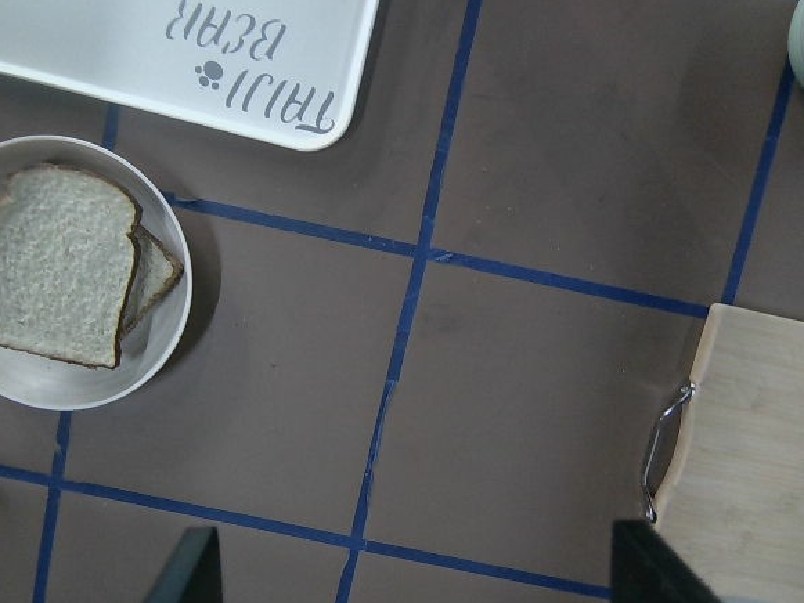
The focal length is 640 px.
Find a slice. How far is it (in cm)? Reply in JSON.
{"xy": [54, 257], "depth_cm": 44.8}
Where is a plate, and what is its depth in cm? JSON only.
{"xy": [33, 381], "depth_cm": 49.2}
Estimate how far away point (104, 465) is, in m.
0.513
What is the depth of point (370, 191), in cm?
48.2
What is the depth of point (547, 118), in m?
0.474
